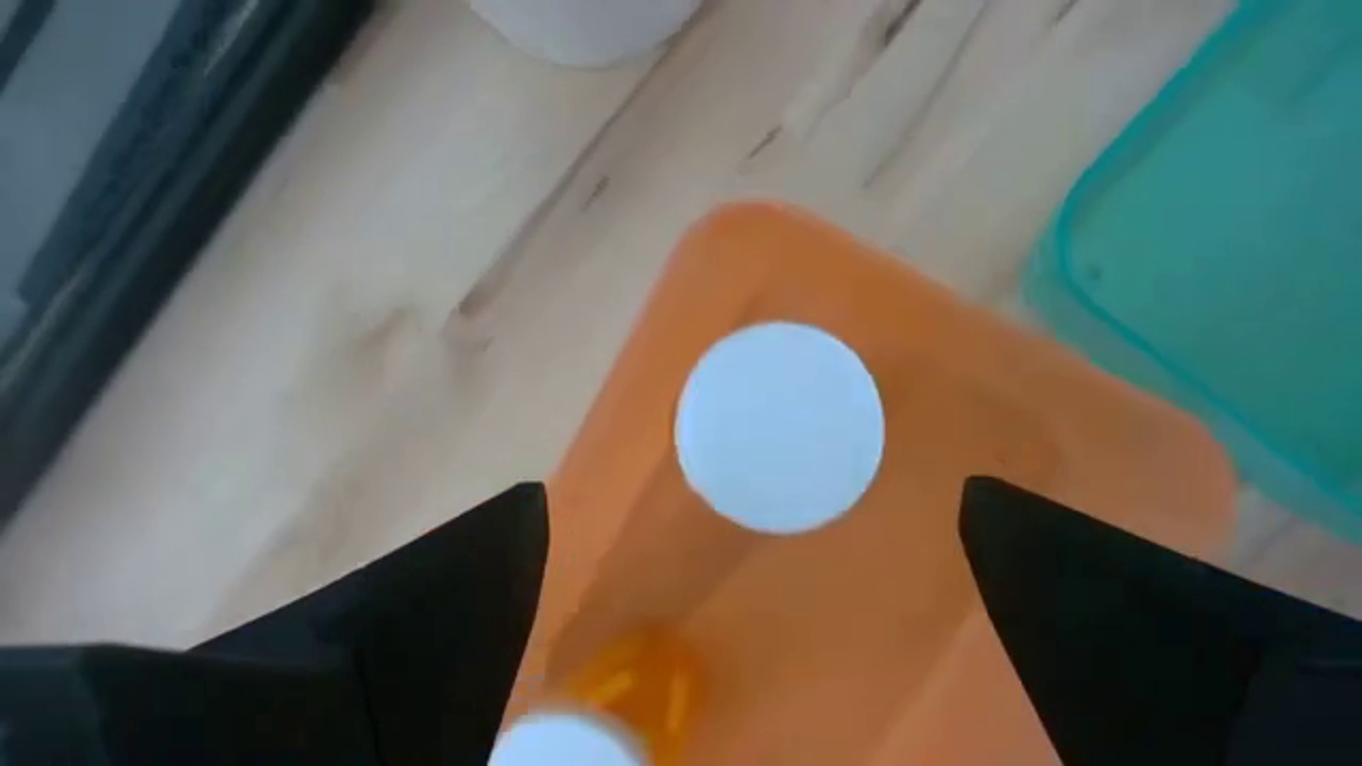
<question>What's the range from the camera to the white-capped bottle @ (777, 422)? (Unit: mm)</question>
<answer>150 millimeters</answer>
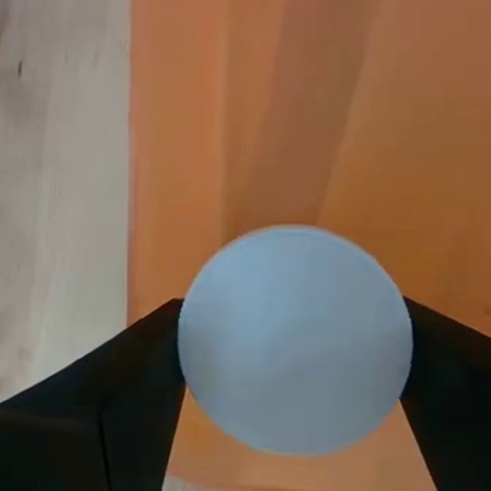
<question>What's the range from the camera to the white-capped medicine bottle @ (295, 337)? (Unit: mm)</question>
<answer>87 millimeters</answer>
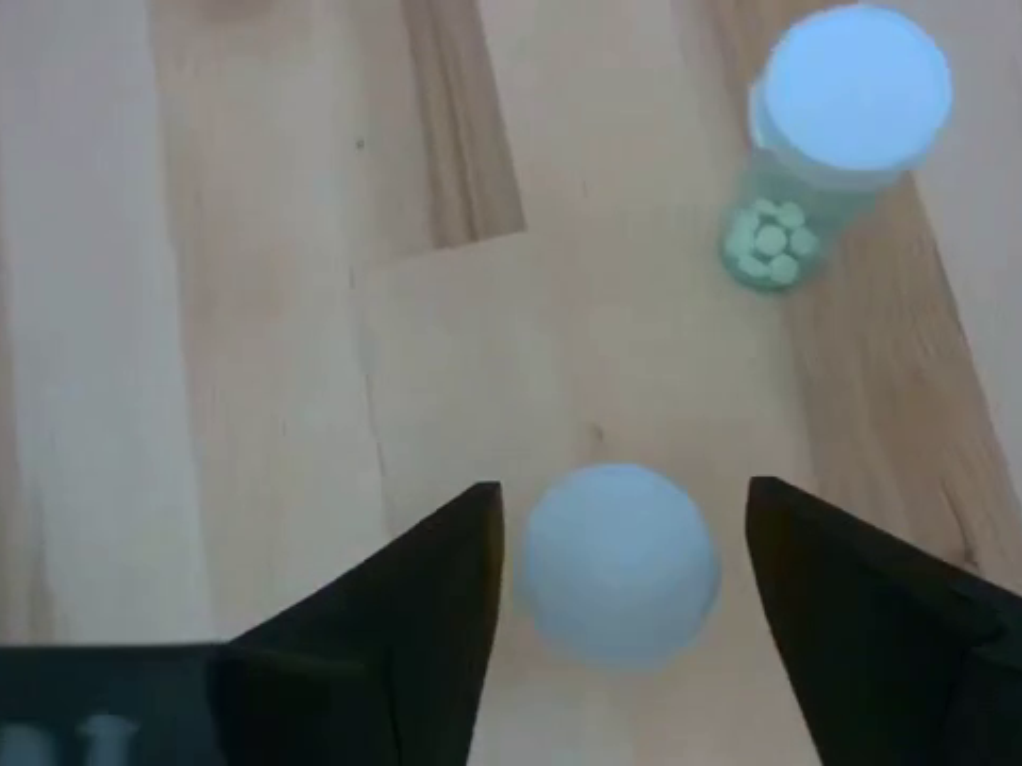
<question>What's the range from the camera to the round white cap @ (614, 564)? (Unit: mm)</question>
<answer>89 millimeters</answer>
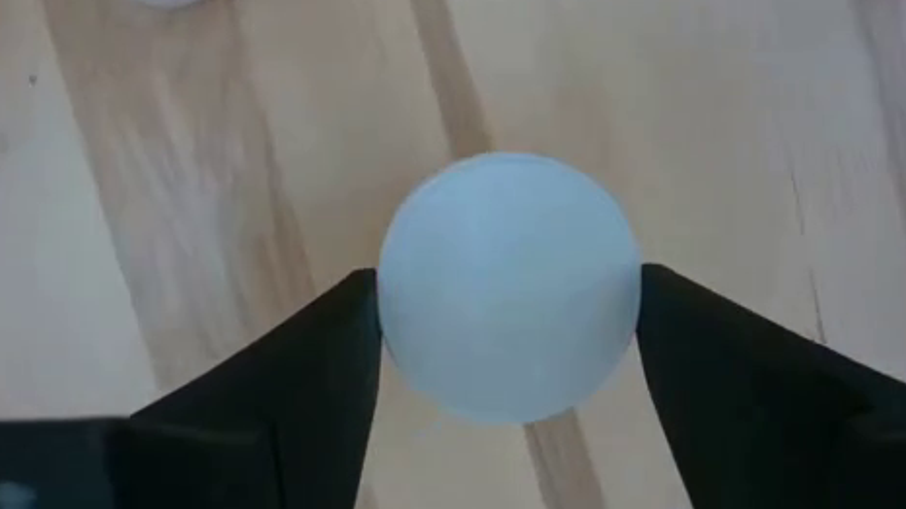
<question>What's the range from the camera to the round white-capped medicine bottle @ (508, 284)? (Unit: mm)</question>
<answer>99 millimeters</answer>
